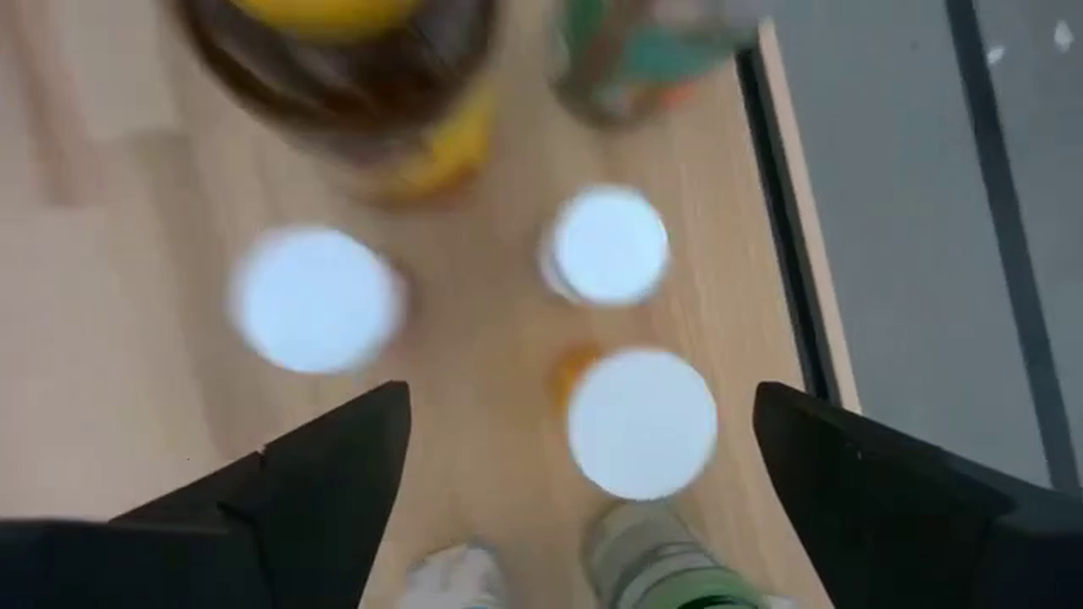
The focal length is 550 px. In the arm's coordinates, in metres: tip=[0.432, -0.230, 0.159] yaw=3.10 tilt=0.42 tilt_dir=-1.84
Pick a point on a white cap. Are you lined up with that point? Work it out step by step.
White cap: at (640, 405)
Where the gripper would land: (537, 367)
Error right in the image ≈ 0.023 m
Error up in the image ≈ -0.007 m
Image right, in the arm's axes = (cos(yaw), sin(yaw)) = (cos(3.10), sin(3.10)) = (-0.999, 0.042)
Image up, in the arm's axes = (-sin(yaw), cos(yaw)) = (-0.042, -0.999)
Move = error right × image right + error up × image up = 0.023 × (-0.999, 0.042) + (-0.007) × (-0.042, -0.999) = (-0.023, 0.008) m
Goal = tip + move = (0.432, -0.230) + (-0.023, 0.008) = (0.409, -0.222) m
Length of the move = √((-0.023)² + 0.008²) = 0.024 m
Lined up (within 0.02 m)? 0.024 ≥ 0.02, so no
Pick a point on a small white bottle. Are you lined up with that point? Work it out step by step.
Small white bottle: at (603, 256)
Where the gripper would land: (537, 367)
Error right in the image ≈ 0.014 m
Error up in the image ≈ 0.036 m
Image right, in the arm's axes = (cos(yaw), sin(yaw)) = (cos(3.10), sin(3.10)) = (-0.999, 0.042)
Image up, in the arm's axes = (-sin(yaw), cos(yaw)) = (-0.042, -0.999)
Move = error right × image right + error up × image up = 0.014 × (-0.999, 0.042) + 0.036 × (-0.042, -0.999) = (-0.015, -0.035) m
Goal = tip + move = (0.432, -0.230) + (-0.015, -0.035) = (0.417, -0.265) m
Length of the move = √((-0.015)² + (-0.035)²) = 0.038 m
Lined up (within 0.02 m)? 0.038 ≥ 0.02, so no
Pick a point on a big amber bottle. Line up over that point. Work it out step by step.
Big amber bottle: at (356, 70)
Where the gripper would land: (537, 367)
Error right in the image ≈ -0.047 m
Error up in the image ≈ 0.067 m
Image right, in the arm's axes = (cos(yaw), sin(yaw)) = (cos(3.10), sin(3.10)) = (-0.999, 0.042)
Image up, in the arm's axes = (-sin(yaw), cos(yaw)) = (-0.042, -0.999)
Move = error right × image right + error up × image up = -0.047 × (-0.999, 0.042) + 0.067 × (-0.042, -0.999) = (0.044, -0.069) m
Goal = tip + move = (0.432, -0.230) + (0.044, -0.069) = (0.476, -0.299) m
Length of the move = √(0.044² + (-0.069)²) = 0.082 m
Already lined up (within 0.02 m)? 0.082 ≥ 0.02, so no
